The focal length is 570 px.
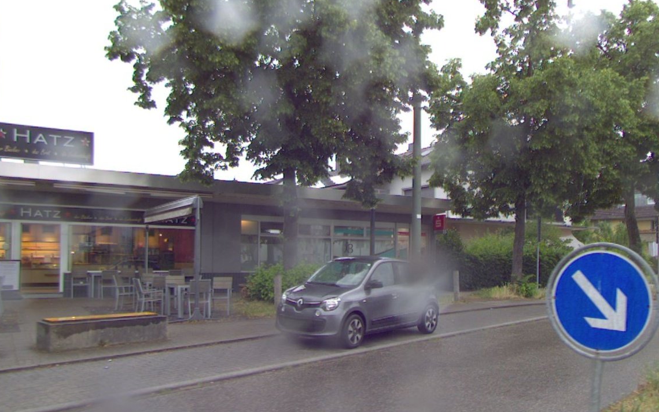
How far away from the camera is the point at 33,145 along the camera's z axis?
17199mm

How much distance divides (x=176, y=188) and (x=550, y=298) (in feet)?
55.4

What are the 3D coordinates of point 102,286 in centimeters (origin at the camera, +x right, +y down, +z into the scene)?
(-758, 257, 1884)

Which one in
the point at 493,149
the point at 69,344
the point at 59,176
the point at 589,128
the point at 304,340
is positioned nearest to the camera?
the point at 69,344

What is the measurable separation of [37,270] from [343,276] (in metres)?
14.5

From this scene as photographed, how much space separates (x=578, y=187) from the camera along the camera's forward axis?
77.8 feet

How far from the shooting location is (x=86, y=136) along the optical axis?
711 inches

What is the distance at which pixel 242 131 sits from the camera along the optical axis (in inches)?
649

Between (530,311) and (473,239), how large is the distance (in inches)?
1065

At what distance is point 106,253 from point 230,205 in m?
5.38

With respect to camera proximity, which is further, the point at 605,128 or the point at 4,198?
the point at 605,128

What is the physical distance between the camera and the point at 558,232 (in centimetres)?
3712

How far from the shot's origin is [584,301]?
3471 mm

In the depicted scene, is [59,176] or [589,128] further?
[589,128]

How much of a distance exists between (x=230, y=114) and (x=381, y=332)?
943 cm

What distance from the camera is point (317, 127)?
15134 millimetres

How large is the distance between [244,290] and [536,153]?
1073 centimetres

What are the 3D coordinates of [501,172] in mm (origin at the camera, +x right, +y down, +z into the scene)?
(6133, -1136, 20469)

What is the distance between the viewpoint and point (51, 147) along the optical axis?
17.5 metres

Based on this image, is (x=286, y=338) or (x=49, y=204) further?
(x=49, y=204)

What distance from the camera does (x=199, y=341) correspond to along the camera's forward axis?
9712 mm

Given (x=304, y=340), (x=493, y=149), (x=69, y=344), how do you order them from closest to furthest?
(x=69, y=344), (x=304, y=340), (x=493, y=149)

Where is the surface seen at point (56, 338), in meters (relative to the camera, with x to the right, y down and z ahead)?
(-4.20, 1.96, 8.66)
